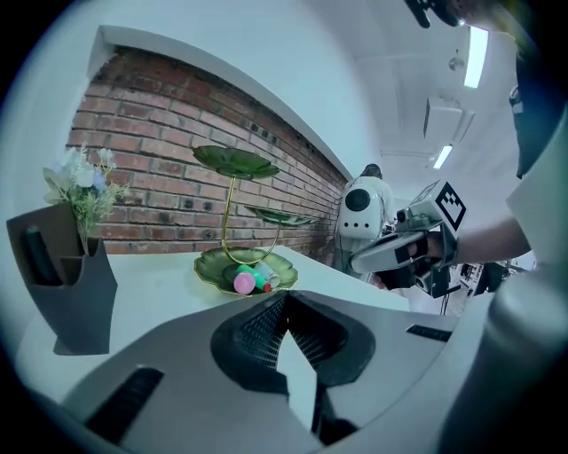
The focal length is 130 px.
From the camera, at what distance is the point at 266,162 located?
0.206m

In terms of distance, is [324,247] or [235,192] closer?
[235,192]

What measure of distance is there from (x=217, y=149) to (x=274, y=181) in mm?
583

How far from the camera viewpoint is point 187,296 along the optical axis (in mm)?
209

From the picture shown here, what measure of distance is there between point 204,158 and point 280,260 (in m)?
0.323

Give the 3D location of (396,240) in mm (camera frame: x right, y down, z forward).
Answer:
(146, 19, 146)

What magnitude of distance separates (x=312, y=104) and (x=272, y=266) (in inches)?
34.82

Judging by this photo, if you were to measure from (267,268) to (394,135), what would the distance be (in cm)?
379.3

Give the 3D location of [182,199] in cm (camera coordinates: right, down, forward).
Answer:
(-38.0, -10.3, 42.1)

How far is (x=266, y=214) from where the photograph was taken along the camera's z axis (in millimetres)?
285

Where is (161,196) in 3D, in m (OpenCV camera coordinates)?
(-0.428, -0.106, 0.365)

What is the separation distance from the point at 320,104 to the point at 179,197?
94.9 cm

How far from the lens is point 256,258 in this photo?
41.1 centimetres

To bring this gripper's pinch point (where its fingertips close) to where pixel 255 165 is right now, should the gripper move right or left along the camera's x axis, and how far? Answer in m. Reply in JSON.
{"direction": "left", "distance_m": 0.057}

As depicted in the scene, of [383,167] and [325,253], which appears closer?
[325,253]

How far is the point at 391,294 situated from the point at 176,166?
866mm

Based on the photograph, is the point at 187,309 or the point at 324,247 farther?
the point at 324,247

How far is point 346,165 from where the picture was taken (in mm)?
1101

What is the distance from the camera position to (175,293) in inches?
7.99

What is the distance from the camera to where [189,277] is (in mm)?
269

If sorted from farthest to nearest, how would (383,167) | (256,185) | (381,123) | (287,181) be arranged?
(383,167), (381,123), (287,181), (256,185)

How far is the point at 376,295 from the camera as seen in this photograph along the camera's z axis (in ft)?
1.109

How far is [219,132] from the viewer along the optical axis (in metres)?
0.452

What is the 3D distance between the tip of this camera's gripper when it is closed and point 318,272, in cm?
37.9

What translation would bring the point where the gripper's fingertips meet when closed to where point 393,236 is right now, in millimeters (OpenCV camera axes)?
(162, -38, 66)

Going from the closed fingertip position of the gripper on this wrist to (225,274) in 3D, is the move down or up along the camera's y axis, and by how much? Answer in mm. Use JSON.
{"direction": "down", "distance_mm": 61}

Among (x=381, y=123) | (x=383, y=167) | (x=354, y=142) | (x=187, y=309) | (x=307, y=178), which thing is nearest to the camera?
(x=187, y=309)
